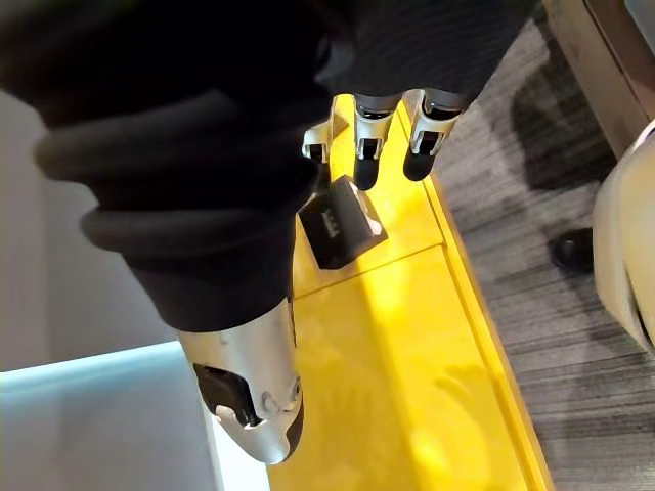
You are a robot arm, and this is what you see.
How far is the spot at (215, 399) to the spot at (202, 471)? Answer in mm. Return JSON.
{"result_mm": 951}

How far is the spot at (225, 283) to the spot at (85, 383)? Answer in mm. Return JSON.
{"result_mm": 854}

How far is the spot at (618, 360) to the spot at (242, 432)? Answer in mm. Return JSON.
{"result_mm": 610}

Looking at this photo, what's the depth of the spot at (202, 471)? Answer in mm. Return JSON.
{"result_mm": 814}

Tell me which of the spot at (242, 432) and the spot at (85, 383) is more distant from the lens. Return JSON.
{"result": "spot at (85, 383)"}

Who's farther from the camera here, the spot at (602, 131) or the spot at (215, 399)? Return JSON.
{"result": "spot at (602, 131)"}

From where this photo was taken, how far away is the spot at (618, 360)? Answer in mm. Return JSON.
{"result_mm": 457}

